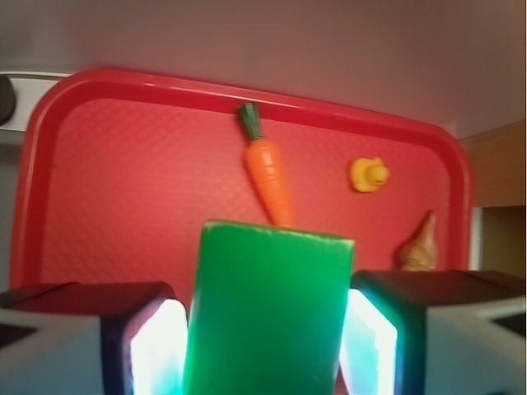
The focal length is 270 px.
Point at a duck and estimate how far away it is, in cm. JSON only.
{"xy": [368, 175], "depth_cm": 25.4}
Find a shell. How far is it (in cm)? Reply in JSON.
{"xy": [419, 245], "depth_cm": 25.9}
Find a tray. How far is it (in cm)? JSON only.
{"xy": [49, 132], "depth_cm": 20.8}
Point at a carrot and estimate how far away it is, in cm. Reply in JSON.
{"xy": [268, 174], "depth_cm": 23.0}
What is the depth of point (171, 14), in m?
0.166
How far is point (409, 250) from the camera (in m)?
0.258
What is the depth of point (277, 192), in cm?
23.2
